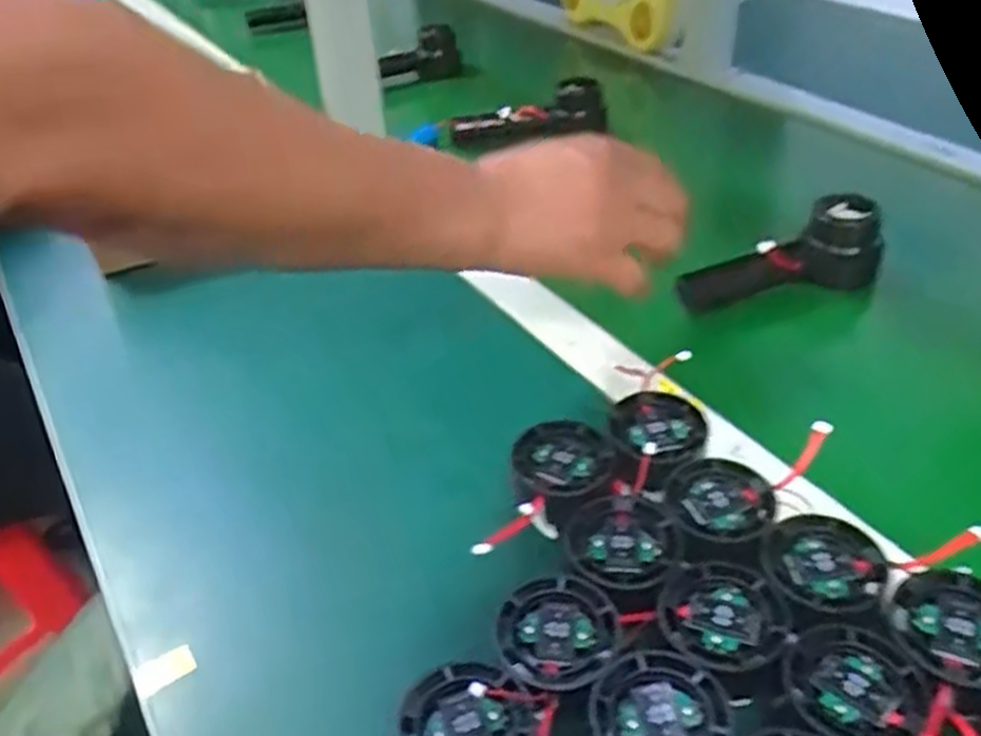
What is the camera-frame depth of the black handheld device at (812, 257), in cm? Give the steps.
Edge pixels: (676, 279), (884, 246)
True size across the line of sight ≈ 15.0 cm
Size in the image = √((884 − 676)² + (279 − 246)²) = 211 px
Focal length ≈ 840 px
Depth = focal length × true size ÷ size in the image = 840 × 15.0 ÷ 211 = 59.7 cm
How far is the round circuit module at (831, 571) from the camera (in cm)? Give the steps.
Edge pixels: (760, 562), (887, 562)
True size across the line of sight ≈ 5.7 cm
Size in the image = 887 − 760 = 127 px
Depth = focal length × true size ÷ size in the image = 840 × 5.7 ÷ 127 = 37.7 cm
